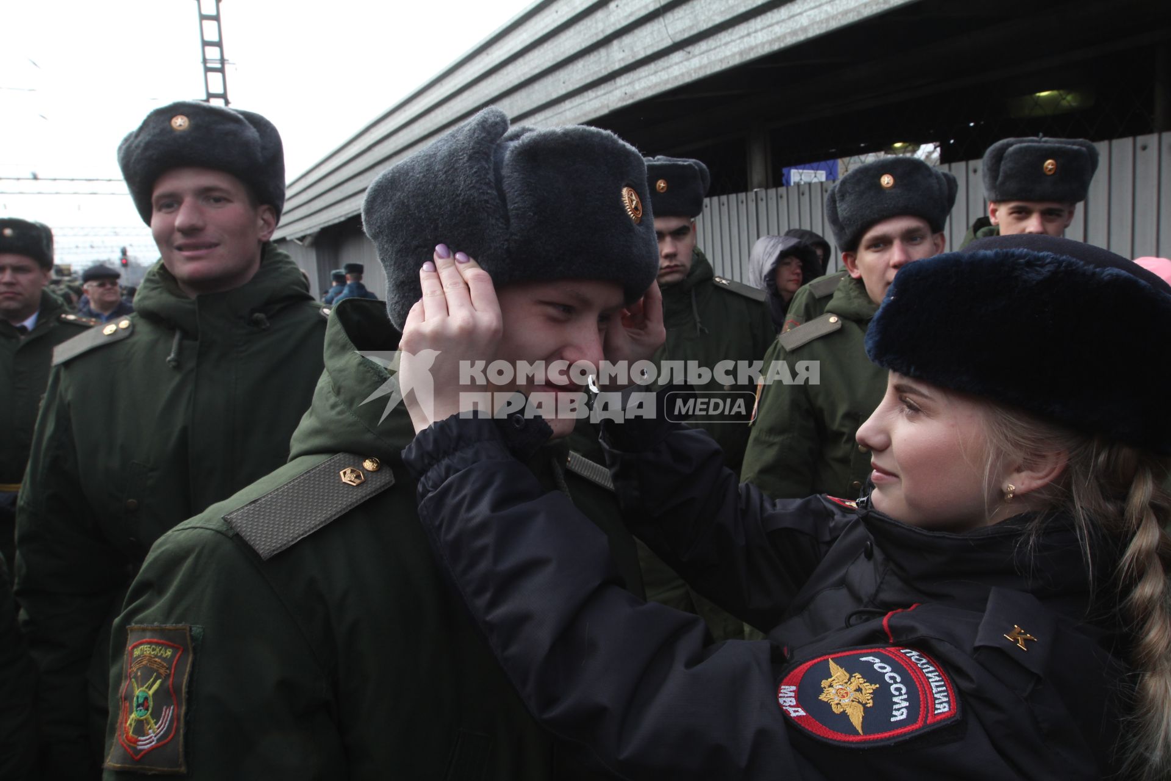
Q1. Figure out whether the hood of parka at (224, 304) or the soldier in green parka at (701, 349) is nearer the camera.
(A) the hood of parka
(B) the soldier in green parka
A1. (A)

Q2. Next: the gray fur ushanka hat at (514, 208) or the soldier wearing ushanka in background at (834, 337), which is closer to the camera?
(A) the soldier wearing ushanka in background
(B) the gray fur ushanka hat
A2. (B)

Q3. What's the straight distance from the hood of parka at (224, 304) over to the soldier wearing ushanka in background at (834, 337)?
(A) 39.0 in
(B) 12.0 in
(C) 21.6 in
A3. (A)

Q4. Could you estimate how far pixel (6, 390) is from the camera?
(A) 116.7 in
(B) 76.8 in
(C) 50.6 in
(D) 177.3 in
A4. (B)

